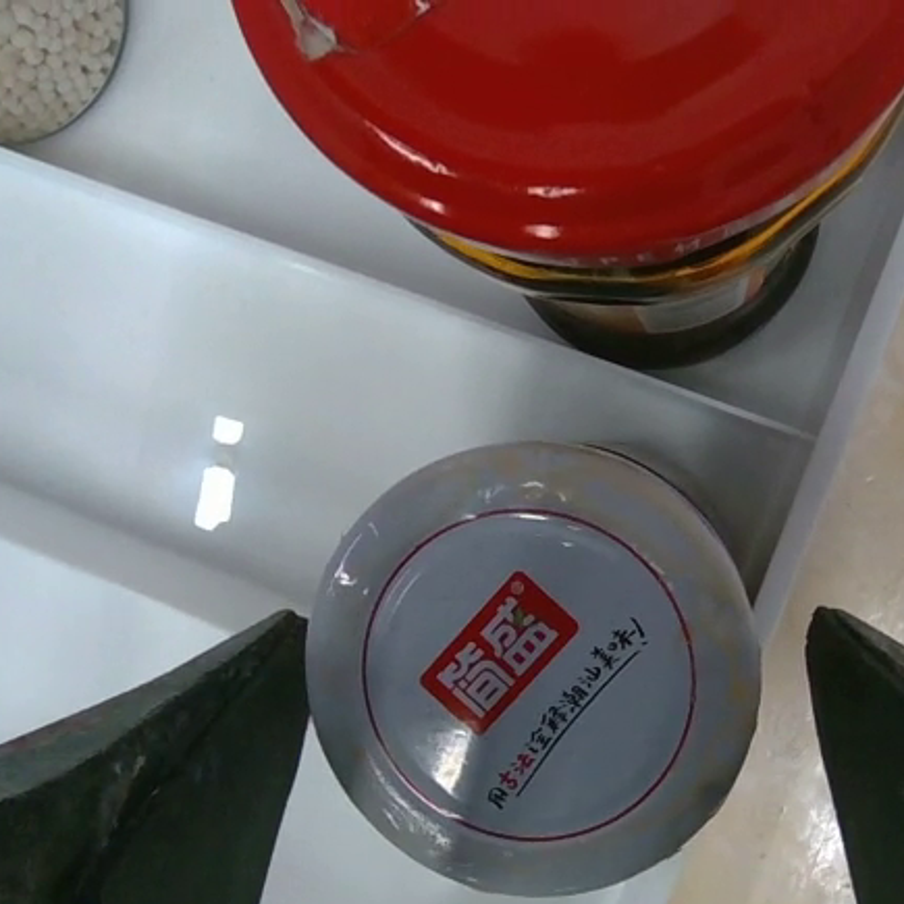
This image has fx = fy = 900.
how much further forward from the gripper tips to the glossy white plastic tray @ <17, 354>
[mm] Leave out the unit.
98

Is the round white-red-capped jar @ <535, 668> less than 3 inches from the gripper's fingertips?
Yes

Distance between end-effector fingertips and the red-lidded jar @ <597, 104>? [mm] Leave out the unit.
93

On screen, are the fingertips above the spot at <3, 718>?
Yes

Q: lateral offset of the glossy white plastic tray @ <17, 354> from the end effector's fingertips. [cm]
left by 14

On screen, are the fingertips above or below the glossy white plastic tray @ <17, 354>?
Below

